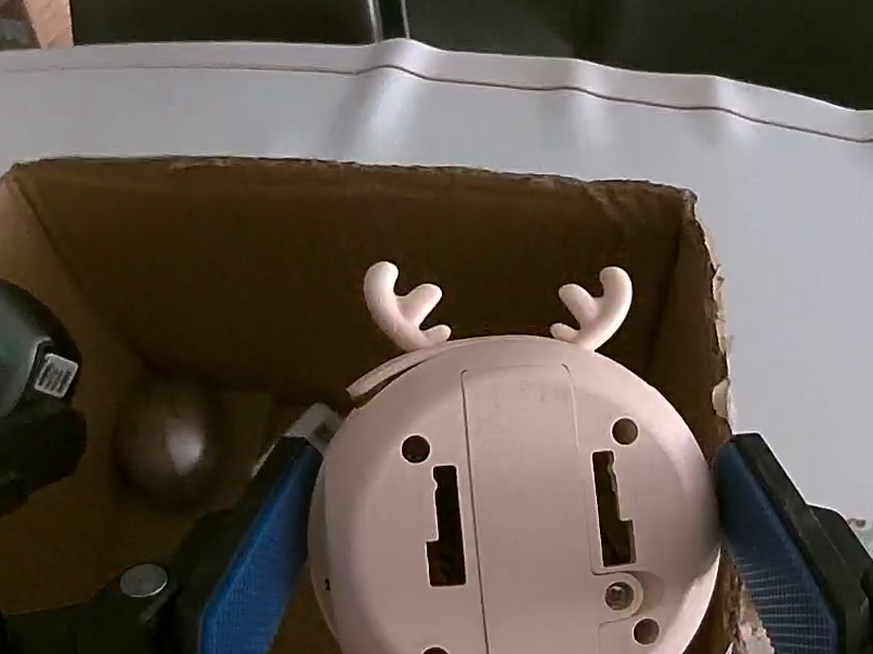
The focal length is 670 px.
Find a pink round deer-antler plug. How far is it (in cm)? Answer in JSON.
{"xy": [398, 314], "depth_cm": 11.7}
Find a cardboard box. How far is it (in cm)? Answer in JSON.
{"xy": [223, 271], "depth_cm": 21.3}
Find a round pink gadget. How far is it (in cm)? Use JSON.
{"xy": [511, 510], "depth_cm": 9.8}
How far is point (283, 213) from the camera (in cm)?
18.7
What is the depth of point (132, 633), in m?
0.062
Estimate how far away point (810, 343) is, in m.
0.315
